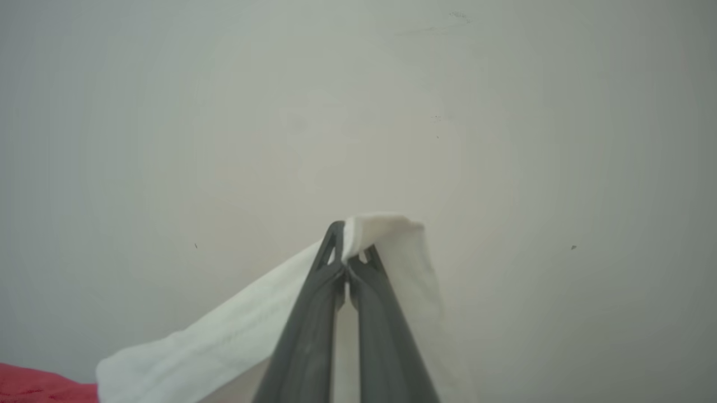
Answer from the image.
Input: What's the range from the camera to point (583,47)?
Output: 30.3 centimetres.
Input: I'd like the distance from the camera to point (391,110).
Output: 37.0 centimetres.
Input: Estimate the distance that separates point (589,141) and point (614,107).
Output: 4.6 centimetres.
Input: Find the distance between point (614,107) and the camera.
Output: 31.4 centimetres.
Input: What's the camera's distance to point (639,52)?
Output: 29.1 centimetres.
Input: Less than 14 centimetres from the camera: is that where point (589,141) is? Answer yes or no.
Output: No.
